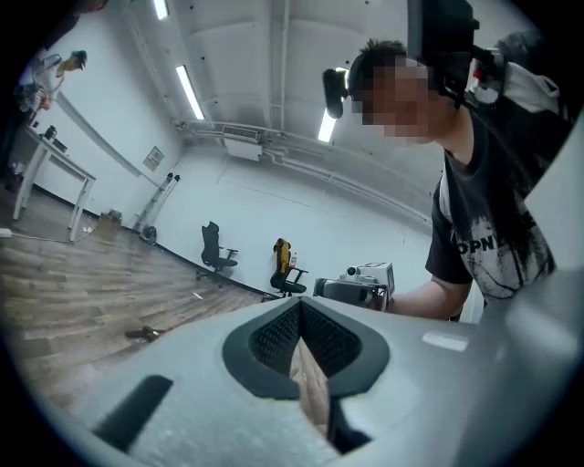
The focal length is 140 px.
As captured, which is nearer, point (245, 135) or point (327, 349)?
point (327, 349)

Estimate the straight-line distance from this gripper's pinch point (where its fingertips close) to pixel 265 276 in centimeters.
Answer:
295.5

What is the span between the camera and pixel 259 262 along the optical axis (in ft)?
9.560

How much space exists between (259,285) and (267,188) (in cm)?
230.0

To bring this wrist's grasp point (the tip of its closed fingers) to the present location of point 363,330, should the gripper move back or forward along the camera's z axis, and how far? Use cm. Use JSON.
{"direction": "back", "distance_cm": 5.7}

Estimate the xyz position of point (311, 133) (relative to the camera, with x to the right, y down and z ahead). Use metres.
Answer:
(0.334, -2.128, 2.614)

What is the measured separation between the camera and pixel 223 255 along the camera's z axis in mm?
2889

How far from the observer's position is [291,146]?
288.8 cm

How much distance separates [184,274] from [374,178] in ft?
16.525

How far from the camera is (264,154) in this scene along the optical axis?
319.1cm

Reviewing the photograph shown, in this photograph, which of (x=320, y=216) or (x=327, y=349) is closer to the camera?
(x=327, y=349)

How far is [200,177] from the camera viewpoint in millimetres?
3276

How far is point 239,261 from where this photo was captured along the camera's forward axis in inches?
113.98

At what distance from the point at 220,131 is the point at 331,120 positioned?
9.015 ft

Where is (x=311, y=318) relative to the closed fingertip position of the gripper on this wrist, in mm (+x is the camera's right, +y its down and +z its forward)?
(3, 11, -18)

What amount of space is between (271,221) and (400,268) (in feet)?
11.094

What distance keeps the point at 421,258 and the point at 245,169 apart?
538.7 centimetres

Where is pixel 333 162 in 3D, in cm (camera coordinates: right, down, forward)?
(90.5, -167.7, 309.1)

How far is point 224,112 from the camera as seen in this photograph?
7.884 ft

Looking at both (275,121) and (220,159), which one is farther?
(220,159)

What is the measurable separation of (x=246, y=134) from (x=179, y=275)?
3355mm

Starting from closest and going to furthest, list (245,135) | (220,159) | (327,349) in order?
(327,349) < (245,135) < (220,159)

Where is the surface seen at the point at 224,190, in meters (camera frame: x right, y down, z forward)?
(-1.857, -1.076, 3.249)

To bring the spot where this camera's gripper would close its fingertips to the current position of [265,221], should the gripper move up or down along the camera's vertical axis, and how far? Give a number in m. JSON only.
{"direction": "up", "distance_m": 0.300}

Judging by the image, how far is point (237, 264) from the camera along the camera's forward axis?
9.426 feet

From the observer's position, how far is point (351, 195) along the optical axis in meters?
3.441

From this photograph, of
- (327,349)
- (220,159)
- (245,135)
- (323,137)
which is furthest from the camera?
(220,159)
